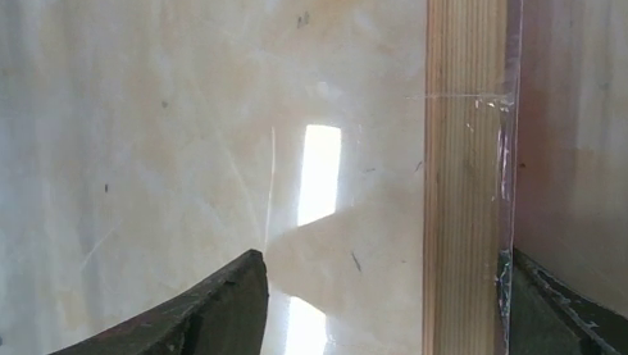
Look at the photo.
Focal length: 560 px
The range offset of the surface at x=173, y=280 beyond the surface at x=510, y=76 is 15 cm.
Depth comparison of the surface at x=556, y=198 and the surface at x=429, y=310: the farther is the surface at x=429, y=310.
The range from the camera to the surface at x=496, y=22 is 13 cm.
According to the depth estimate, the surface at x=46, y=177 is 39 cm from the camera.
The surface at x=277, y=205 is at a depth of 21 cm.
